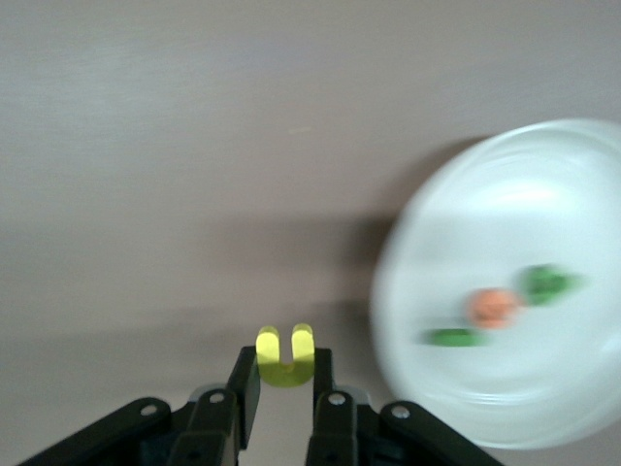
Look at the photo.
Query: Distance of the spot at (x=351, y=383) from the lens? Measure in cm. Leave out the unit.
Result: 23.5
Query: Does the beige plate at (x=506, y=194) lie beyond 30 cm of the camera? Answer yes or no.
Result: No
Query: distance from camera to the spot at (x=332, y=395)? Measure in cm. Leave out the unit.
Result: 11.7
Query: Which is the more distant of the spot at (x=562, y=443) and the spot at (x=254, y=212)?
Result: spot at (x=562, y=443)
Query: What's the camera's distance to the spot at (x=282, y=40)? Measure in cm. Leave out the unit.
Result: 19.7
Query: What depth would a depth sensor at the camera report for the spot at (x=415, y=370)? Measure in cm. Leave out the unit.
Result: 22.4
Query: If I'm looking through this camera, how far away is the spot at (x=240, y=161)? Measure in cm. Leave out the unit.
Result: 20.5
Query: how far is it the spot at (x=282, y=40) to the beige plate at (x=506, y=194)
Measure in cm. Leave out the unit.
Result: 15.4
